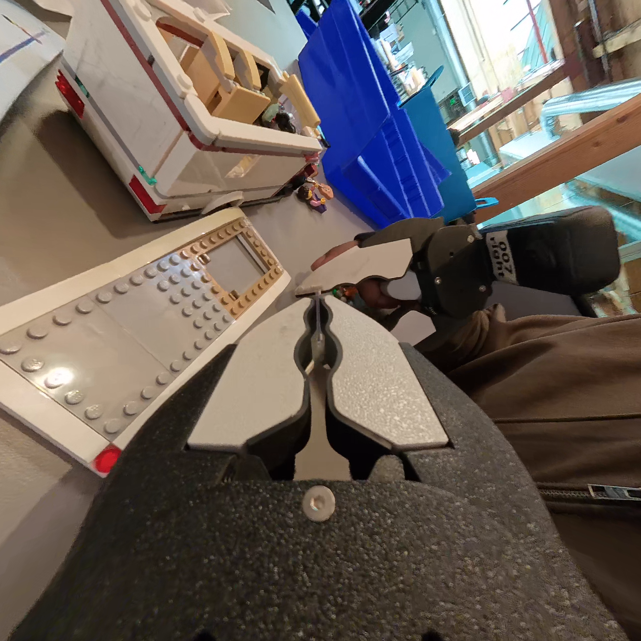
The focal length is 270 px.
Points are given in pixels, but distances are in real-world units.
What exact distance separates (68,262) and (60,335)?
0.035 m

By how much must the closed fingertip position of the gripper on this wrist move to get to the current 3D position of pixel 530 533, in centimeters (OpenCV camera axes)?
(3.9, 4.9, -9.5)

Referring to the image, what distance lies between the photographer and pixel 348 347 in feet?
0.306

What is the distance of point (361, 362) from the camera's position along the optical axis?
0.285ft

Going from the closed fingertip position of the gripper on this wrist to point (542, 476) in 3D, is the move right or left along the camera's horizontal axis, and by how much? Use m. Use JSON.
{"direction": "right", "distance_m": 0.192}

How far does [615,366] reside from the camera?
251 mm

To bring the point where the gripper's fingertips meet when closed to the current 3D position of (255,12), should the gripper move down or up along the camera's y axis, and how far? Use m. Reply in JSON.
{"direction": "up", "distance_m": 0.415}

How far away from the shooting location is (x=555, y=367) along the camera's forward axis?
281mm

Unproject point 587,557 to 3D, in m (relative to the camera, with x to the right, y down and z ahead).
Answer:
(0.188, 0.167, 0.190)

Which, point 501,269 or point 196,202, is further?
point 501,269

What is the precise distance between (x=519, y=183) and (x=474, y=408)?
185.0 cm

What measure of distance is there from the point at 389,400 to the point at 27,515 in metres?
0.115

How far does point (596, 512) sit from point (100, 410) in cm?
32.1

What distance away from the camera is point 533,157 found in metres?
1.385

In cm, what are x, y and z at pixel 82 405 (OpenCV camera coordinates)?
(-8.4, 3.0, 9.5)

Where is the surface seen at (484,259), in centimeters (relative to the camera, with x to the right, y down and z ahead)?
(12.9, -4.8, 21.2)

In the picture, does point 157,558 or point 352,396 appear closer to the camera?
point 157,558

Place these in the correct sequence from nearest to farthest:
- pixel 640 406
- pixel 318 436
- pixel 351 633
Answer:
pixel 351 633
pixel 318 436
pixel 640 406

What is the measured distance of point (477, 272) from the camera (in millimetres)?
213

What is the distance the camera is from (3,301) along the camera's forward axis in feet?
0.306

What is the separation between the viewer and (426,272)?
0.207 meters

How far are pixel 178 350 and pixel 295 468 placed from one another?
0.325 feet

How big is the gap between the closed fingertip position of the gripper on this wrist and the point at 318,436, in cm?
10.1

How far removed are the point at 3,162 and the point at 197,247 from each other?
0.076 metres

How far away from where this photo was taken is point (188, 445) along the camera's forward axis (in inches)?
2.50

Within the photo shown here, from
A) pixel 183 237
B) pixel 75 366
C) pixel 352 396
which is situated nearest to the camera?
pixel 352 396

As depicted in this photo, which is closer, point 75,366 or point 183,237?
point 75,366
